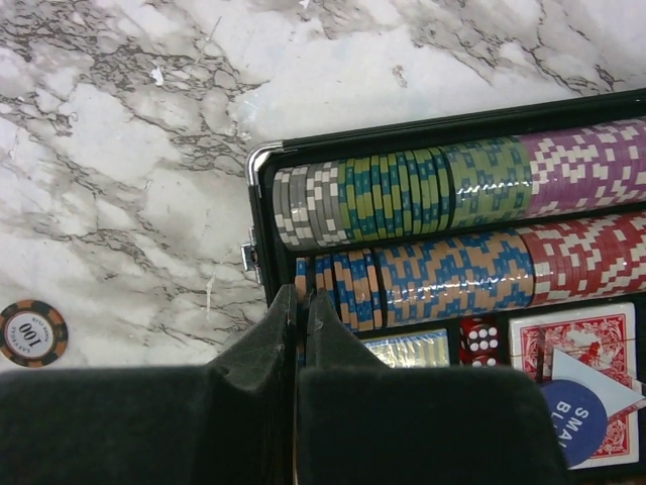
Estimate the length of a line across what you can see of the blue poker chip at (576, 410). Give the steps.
Real span: about 4.1 cm
Edges: (566, 380), (591, 455)
Span in pixels = sqrt((591 - 566)^2 + (455 - 380)^2) = 79 px
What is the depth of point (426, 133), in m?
0.179
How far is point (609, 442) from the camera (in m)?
0.208
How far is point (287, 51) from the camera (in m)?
0.207
